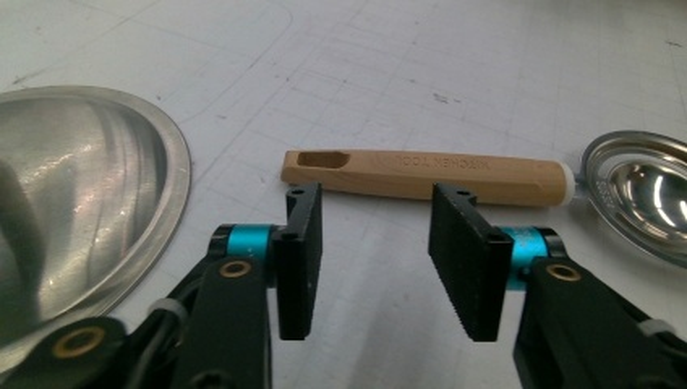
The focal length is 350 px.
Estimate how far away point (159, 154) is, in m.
0.158
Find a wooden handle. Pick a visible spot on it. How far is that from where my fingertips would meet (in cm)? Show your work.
Where the fingertips would meet: at (375, 214), depth ≈ 11.2 cm
Wooden handle: at (509, 182), depth ≈ 14.5 cm
Ahead = object depth - fingertip depth = 14.5 - 11.2 = 3.3 cm
Right of the fingertips ≈ 5.9 cm
Down from the fingertips ≈ -1.1 cm
Straight-line distance = √(ahead² + right² + down²) = √(3.3² + 5.9² + (-1.1)²) = 6.8 cm
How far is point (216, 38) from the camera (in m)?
0.226
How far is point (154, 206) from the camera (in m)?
0.139
